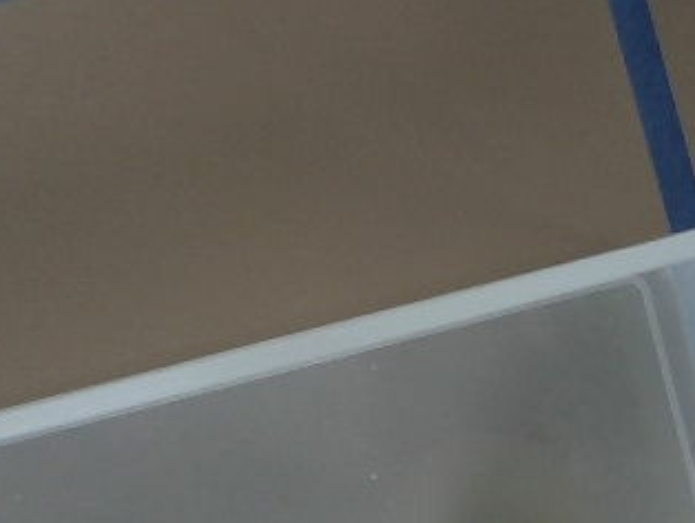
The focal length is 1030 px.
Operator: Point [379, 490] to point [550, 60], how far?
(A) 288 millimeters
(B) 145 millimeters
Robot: B
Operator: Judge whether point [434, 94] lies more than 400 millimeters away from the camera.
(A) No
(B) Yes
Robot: A
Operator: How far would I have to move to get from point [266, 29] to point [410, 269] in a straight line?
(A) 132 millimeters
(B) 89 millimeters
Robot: B
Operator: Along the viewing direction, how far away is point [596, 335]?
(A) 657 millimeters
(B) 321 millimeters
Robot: B
